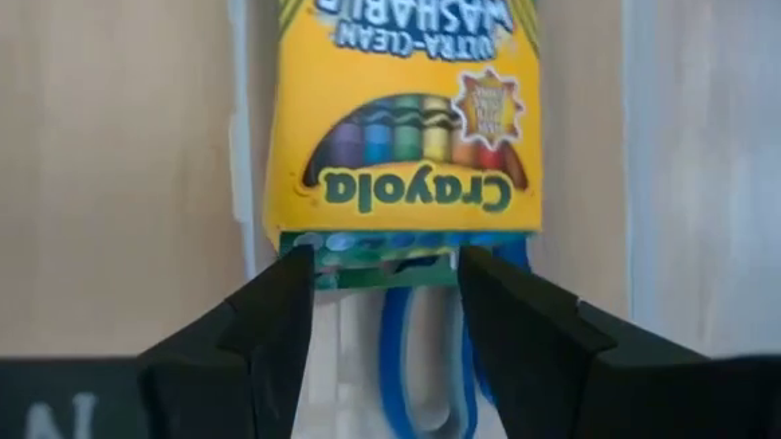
(1) I'm teleoperating. How do I nudge the gripper in its own frame to get to the blue-handled scissors @ column 427, row 345?
[a] right by 0.7 in, up by 1.8 in and forward by 1.1 in
[b] right by 0.7 in, down by 1.8 in and forward by 1.1 in
Solution: b
(2) how far is the hand from the yellow-green printed crayon box @ column 405, row 90 at the finger tips
[a] 0.9 in
[b] 1.8 in
Solution: b
